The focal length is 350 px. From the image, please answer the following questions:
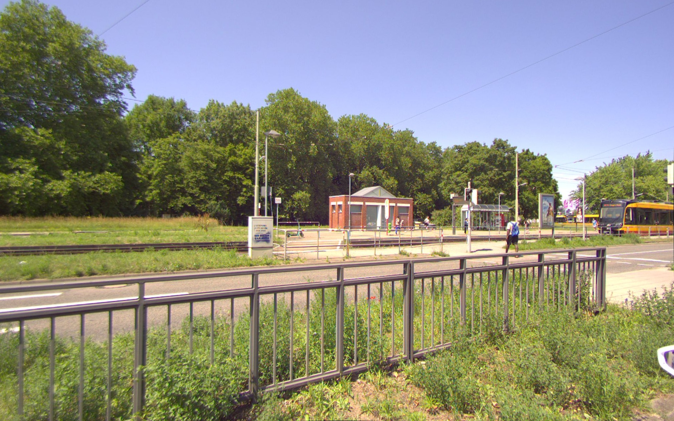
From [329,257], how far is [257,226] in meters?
2.81

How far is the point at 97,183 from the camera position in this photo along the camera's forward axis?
36.6m

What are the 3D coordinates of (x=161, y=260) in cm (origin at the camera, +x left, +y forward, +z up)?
(510, 988, -130)

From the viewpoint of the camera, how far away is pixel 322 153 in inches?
2298

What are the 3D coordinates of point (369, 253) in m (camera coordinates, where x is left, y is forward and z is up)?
(-1.15, 13.44, -1.52)

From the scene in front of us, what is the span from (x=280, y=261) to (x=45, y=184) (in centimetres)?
3286

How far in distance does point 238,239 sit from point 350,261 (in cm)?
927

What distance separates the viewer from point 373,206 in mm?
34575

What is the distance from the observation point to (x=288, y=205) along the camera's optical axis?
179 ft

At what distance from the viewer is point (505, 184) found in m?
69.6

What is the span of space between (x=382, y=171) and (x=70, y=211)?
5170 cm

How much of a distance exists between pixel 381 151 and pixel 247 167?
96.9ft

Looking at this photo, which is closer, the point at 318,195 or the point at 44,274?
the point at 44,274

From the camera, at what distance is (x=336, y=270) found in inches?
390

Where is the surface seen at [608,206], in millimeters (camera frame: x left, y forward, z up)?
(-27028, 34793, 613)

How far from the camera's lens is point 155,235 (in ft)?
60.8

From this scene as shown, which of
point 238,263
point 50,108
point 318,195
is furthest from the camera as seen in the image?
point 318,195

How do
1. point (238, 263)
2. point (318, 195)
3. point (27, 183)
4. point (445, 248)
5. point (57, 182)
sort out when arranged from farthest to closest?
point (318, 195) > point (57, 182) > point (27, 183) > point (445, 248) > point (238, 263)

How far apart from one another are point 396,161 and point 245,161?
113ft

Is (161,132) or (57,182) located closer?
(57,182)

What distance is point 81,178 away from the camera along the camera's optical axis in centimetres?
3499

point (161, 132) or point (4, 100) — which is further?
point (161, 132)

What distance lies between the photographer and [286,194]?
5462 centimetres
